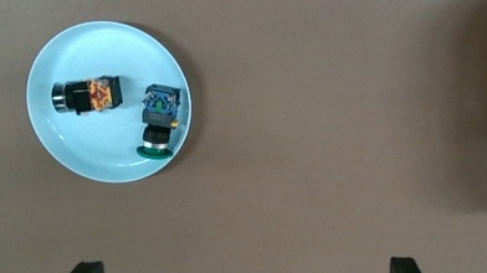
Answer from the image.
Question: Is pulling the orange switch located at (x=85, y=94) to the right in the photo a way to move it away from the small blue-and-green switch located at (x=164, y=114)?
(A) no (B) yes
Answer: A

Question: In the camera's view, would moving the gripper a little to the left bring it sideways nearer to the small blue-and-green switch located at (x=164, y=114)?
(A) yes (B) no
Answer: A

